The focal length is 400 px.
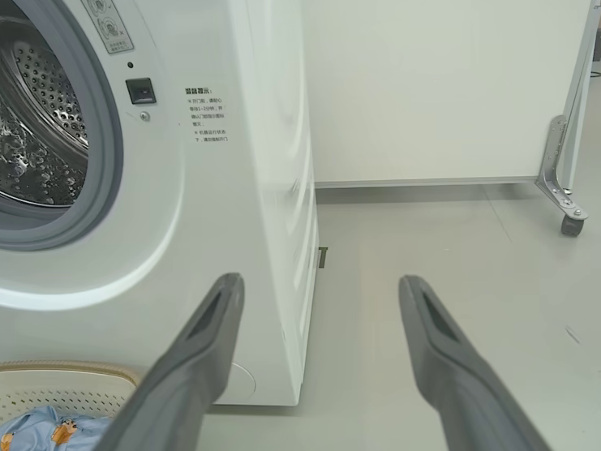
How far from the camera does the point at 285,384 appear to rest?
0.510 m

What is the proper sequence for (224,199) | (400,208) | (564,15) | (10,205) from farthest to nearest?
1. (400,208)
2. (564,15)
3. (10,205)
4. (224,199)

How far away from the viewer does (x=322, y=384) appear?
1.953ft

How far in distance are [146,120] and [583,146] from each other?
139.9 cm

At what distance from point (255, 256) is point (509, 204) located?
0.839 metres

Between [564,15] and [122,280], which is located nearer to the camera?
[122,280]

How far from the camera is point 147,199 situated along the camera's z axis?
391mm

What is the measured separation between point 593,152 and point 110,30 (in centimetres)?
140.5

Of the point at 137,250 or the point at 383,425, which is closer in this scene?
the point at 137,250

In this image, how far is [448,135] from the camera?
3.022ft

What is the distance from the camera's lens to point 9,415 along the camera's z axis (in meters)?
0.520

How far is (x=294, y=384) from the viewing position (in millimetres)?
524

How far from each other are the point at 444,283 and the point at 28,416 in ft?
2.262

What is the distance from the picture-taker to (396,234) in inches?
36.60

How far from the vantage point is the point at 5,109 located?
626 mm

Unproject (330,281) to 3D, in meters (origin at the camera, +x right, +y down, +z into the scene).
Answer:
(0.059, 0.113, 0.800)

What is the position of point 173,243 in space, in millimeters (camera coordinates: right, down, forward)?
(-125, 18, 397)

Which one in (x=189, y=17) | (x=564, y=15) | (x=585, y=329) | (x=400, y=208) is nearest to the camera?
(x=189, y=17)

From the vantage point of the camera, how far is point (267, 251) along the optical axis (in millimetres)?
395

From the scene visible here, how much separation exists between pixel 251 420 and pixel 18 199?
416mm

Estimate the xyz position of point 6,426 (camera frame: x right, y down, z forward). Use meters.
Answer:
(-0.356, 0.243, 0.465)

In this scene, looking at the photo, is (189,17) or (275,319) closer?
(189,17)

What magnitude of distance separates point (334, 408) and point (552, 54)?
2.702 ft
